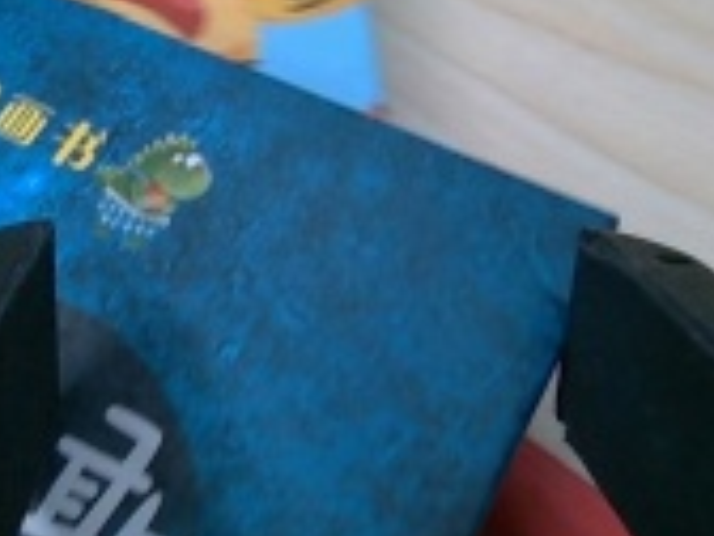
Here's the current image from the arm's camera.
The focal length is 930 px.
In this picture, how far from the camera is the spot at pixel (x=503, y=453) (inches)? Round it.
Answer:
4 inches
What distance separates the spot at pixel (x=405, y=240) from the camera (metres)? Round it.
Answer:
0.10 metres
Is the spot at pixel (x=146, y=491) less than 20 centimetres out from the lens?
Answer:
yes
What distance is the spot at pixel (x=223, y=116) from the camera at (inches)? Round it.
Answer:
4 inches
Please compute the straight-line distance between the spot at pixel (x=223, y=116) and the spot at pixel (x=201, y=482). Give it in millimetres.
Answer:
43 millimetres
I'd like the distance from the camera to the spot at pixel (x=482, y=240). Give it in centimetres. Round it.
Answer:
10 centimetres
